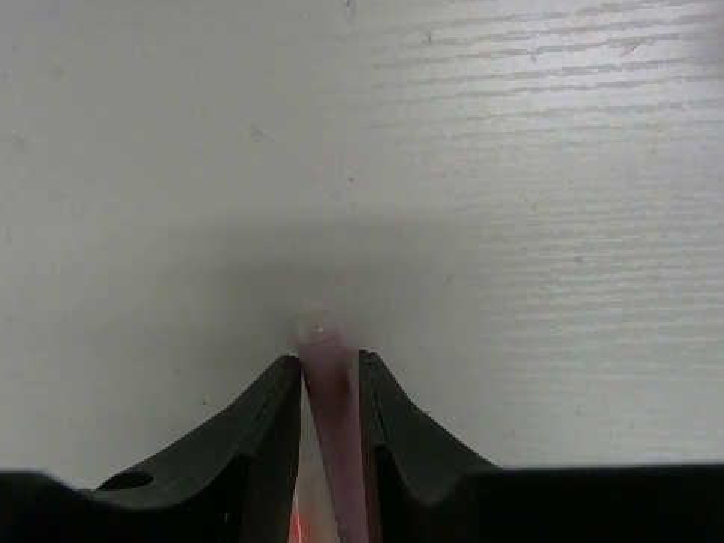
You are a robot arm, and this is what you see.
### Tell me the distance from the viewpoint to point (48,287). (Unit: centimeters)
Maybe 16.4 centimeters.

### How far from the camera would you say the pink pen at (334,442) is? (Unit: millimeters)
About 158 millimeters from the camera.

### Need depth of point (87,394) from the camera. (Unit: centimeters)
It's 16.7 centimeters away.

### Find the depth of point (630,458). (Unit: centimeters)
Its depth is about 14.8 centimeters.

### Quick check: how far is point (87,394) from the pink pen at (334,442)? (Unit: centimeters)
Roughly 7.3 centimeters.

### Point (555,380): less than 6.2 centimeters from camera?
no

